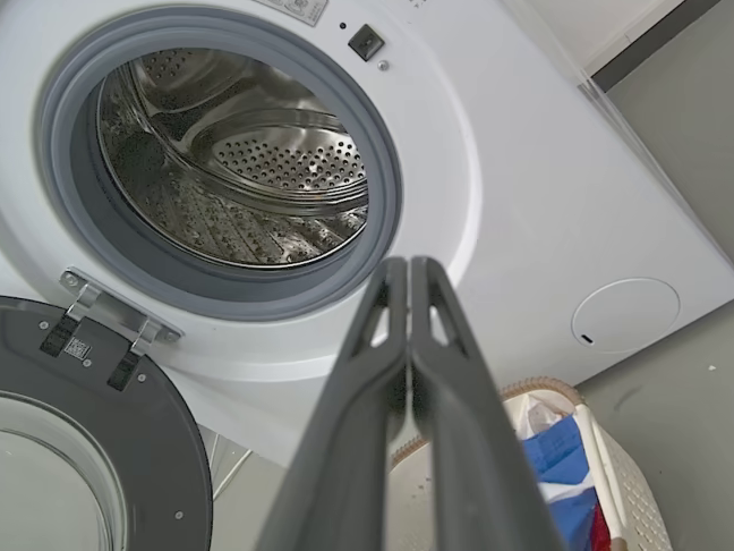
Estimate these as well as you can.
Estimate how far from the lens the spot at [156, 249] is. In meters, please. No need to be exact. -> 0.65 meters
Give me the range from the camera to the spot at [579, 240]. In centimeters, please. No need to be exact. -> 52 centimeters
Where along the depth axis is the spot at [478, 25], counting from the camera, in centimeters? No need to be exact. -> 40 centimeters
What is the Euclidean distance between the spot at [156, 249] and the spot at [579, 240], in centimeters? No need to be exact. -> 46 centimeters
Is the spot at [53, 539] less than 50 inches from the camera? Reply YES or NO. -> YES
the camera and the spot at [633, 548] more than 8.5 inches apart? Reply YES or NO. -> YES
